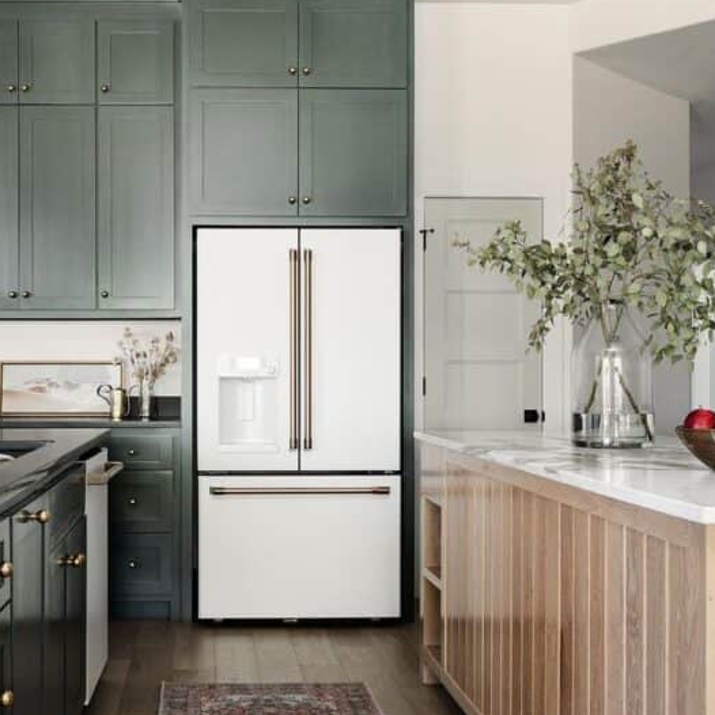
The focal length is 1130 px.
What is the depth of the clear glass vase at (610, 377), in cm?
305.1
